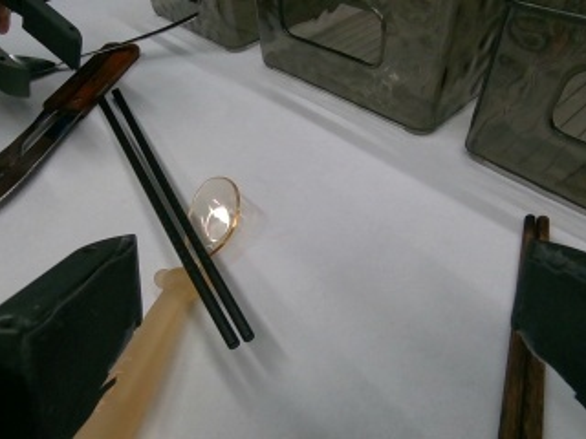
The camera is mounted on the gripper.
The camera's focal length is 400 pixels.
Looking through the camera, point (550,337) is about 7.6 centimeters away.
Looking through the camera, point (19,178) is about 23.0 centimeters away.
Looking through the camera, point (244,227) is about 19.5 centimeters away.
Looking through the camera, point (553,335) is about 7.5 centimeters away.
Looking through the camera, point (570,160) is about 17.2 centimeters away.
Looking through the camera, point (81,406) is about 6.7 centimeters away.
